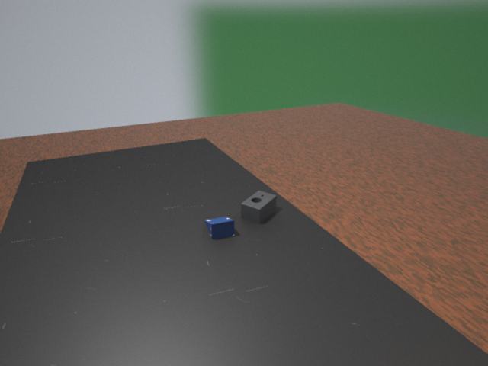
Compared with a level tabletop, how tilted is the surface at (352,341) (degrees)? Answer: 0°
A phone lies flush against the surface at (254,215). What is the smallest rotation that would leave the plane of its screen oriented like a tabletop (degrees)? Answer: 90°
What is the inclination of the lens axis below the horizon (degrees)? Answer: 25°
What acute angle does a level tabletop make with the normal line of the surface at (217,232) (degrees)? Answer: 0°
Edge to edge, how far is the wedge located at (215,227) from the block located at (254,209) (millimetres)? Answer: 30 mm
